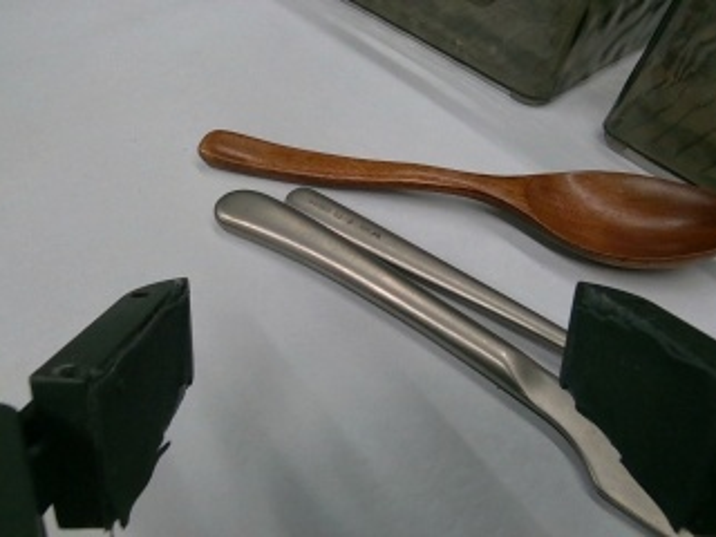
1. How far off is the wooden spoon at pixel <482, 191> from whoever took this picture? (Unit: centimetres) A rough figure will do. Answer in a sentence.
From where the picture was taken, the wooden spoon at pixel <482, 191> is about 17 cm away.
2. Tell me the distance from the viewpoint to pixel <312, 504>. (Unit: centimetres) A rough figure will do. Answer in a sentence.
From where the picture was taken, pixel <312, 504> is about 11 cm away.
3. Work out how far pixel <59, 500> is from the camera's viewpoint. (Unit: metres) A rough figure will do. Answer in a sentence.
In camera coordinates, pixel <59, 500> has a depth of 0.06 m.
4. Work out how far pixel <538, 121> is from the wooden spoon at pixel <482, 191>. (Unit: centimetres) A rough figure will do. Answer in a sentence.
distance from pixel <538, 121> to the wooden spoon at pixel <482, 191> is roughly 6 cm
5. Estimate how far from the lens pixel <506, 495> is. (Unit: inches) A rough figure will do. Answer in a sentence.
From the viewpoint of this photo, pixel <506, 495> is 5 in away.
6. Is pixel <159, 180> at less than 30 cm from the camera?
Yes.
